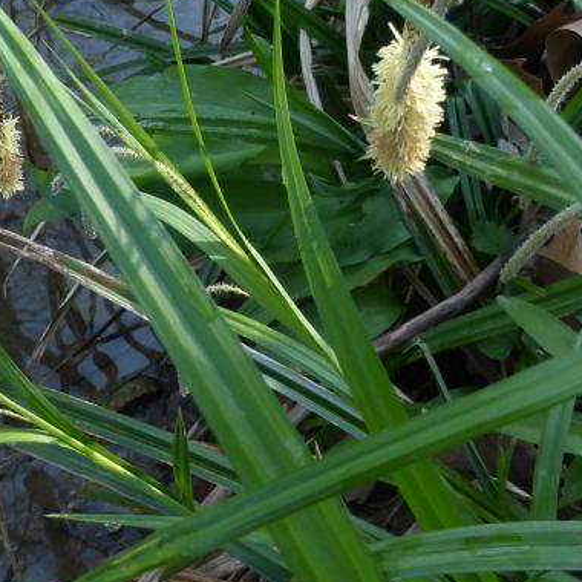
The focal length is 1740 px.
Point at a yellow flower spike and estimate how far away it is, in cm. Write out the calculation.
Location: (405, 109)
Edges: (397, 183), (411, 31)
Apparent span = √((411 - 397)² + (183 - 31)²) = 153 px
True span ≈ 5.9 cm
Distance from the camera = focal length × true span / apparent span = 1740 × 5.9 / 153 = 67.1 cm
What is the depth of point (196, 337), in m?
0.661
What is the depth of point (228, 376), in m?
0.659
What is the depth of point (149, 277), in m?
0.664
